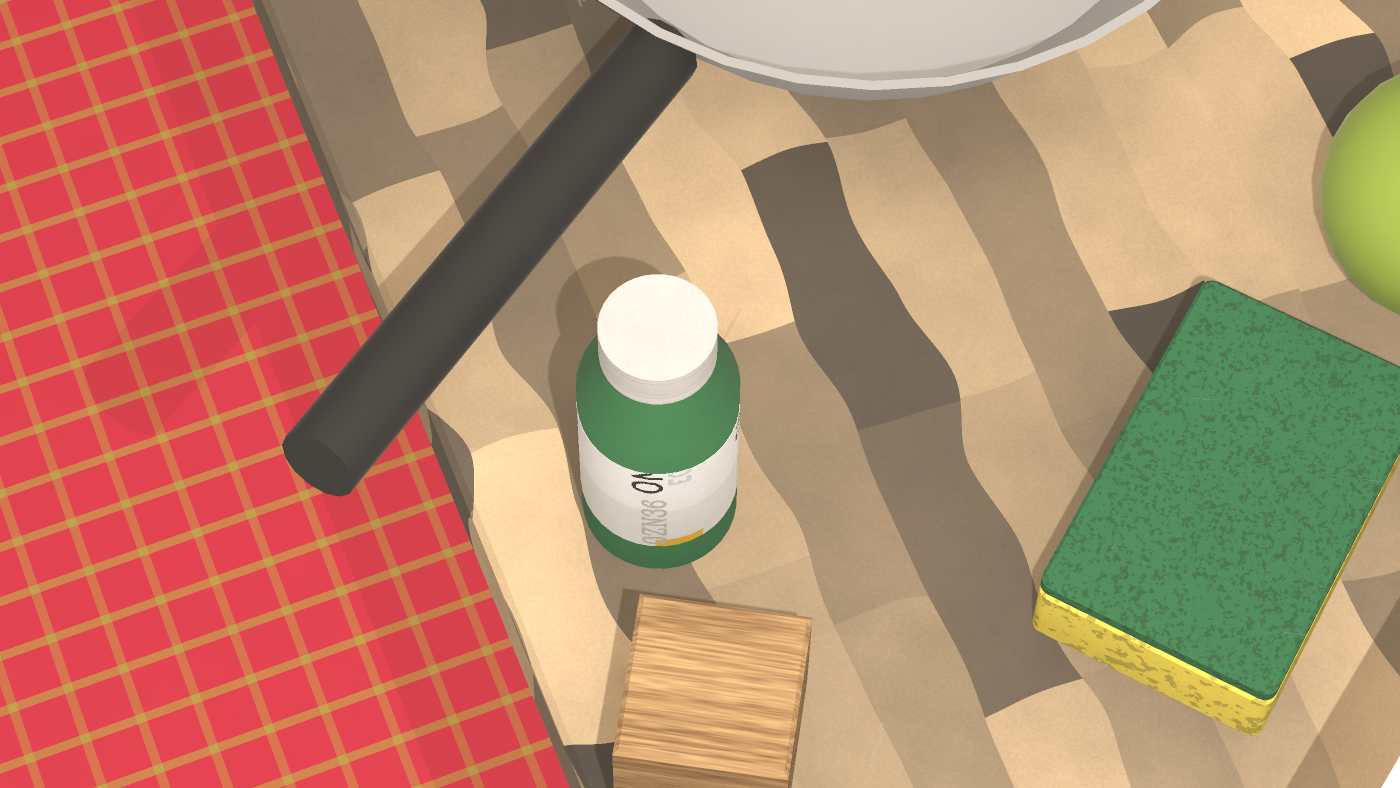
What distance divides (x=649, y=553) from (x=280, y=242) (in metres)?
0.95

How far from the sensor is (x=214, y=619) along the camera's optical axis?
5.919 feet

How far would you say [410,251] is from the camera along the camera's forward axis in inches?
40.67

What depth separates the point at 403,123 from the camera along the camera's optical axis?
105.2 cm

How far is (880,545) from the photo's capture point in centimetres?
99.3

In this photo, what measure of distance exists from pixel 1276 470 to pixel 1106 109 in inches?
5.47

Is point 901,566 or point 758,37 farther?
point 758,37

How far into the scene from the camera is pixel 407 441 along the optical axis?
6.064 ft

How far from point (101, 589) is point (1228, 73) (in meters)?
0.90

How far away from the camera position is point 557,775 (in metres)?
1.77

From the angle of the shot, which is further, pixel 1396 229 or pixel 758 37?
pixel 758 37

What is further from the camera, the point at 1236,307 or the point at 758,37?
the point at 758,37

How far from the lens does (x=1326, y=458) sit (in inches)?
38.18

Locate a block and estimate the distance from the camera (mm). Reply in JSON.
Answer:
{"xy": [711, 697], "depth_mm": 925}

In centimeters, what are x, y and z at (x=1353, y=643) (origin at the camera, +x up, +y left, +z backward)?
(-6.7, -17.5, -98.1)

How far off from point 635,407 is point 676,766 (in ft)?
0.30

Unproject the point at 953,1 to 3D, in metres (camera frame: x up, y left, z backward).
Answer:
(0.114, -0.074, -1.067)

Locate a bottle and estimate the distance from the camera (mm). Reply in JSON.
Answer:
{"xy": [658, 425], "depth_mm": 920}

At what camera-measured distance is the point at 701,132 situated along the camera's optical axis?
1051 mm
